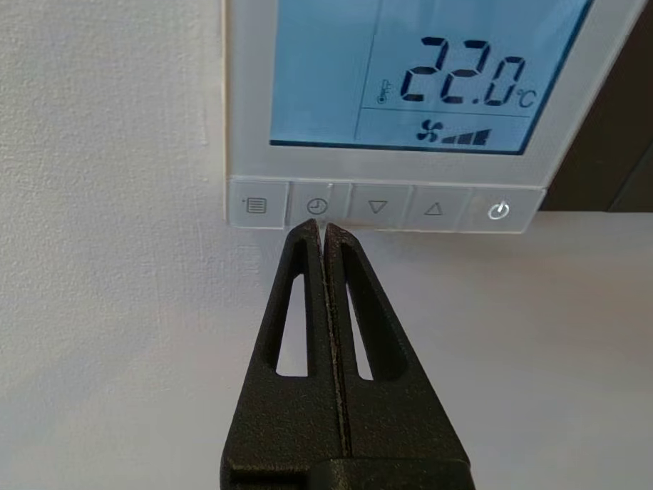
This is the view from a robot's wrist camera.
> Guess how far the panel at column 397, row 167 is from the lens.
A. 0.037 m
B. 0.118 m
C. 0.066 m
B. 0.118 m
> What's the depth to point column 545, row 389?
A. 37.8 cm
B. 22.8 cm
B. 22.8 cm
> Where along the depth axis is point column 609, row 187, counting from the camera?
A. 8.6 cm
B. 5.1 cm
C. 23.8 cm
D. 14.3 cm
D. 14.3 cm
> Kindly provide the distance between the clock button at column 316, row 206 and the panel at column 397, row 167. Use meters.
0.022 m
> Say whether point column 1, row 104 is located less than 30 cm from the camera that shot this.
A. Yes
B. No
A. Yes
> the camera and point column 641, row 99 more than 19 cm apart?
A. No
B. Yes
A. No
